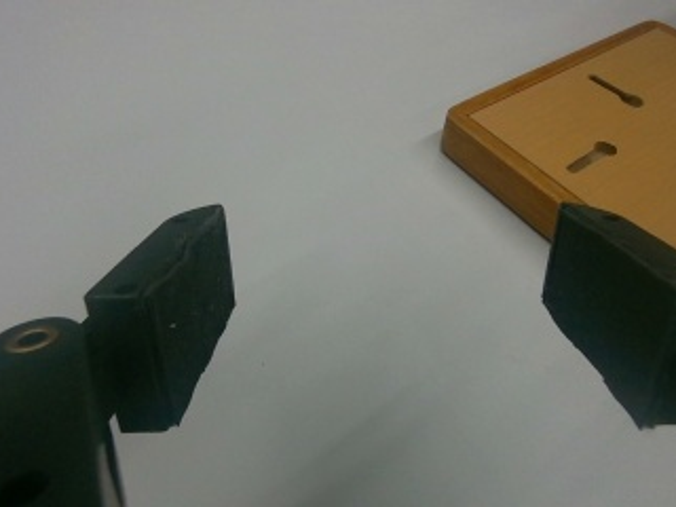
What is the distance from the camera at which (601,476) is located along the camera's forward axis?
0.13 m

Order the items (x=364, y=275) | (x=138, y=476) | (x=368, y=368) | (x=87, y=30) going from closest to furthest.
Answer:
1. (x=138, y=476)
2. (x=368, y=368)
3. (x=364, y=275)
4. (x=87, y=30)

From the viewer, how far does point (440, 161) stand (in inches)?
8.53

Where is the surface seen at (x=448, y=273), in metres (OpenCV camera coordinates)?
(0.043, 0.008, 0.177)

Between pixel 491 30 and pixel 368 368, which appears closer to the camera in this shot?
pixel 368 368

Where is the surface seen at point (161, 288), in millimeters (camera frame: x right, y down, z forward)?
(-28, 6, 75)

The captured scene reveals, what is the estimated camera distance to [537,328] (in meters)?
0.16

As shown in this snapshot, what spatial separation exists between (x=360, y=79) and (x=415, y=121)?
0.05 meters

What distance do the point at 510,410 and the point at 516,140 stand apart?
115 mm

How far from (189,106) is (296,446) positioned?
0.18 meters

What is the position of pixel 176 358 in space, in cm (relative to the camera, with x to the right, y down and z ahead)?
(-2.7, 1.8, 7.9)

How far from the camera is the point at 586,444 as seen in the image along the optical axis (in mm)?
137

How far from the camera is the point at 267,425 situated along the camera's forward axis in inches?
5.55

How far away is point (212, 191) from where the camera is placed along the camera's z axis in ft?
0.67

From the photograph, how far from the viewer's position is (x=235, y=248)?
18.3cm

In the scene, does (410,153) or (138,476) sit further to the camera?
(410,153)

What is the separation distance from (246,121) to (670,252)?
0.654 ft

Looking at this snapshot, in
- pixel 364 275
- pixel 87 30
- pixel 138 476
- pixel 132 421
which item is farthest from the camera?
pixel 87 30

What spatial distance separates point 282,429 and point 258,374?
2.0 cm

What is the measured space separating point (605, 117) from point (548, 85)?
32mm

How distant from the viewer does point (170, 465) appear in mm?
134

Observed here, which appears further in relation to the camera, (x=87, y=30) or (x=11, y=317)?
(x=87, y=30)

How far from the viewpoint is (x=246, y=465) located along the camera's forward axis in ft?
0.44
